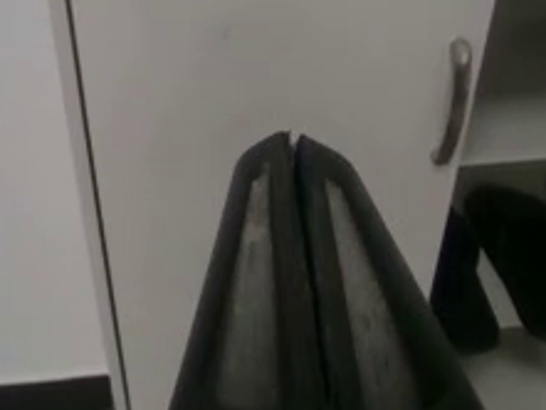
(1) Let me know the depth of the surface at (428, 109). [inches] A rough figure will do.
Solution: 20 in
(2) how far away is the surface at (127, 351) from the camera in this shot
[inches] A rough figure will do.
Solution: 23 in
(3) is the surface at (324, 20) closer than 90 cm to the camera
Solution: Yes
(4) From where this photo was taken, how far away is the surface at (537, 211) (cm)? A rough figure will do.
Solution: 85 cm
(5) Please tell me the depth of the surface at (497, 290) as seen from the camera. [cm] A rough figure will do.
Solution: 82 cm
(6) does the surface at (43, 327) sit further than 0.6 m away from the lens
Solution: Yes
